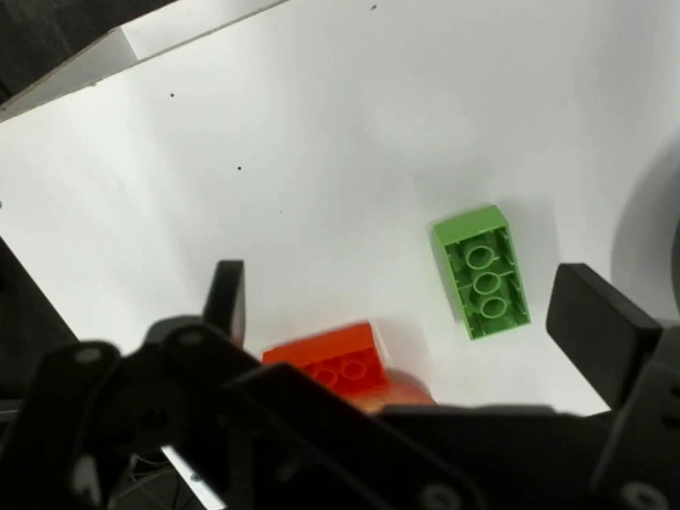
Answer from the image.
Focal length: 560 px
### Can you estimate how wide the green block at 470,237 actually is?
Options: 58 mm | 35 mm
35 mm

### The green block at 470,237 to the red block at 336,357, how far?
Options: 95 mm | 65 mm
95 mm

